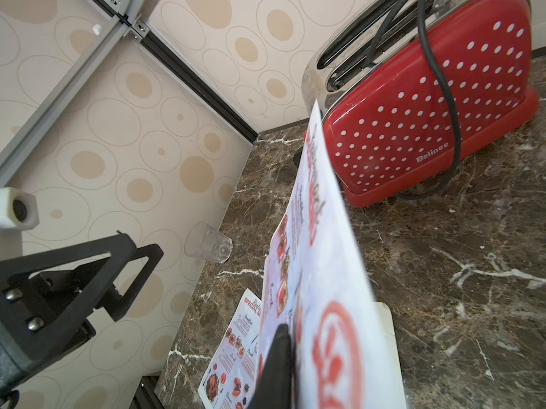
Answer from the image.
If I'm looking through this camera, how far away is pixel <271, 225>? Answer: 21.5 inches
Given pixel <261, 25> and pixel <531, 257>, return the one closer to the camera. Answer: pixel <531, 257>
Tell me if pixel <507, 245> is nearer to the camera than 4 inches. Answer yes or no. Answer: no
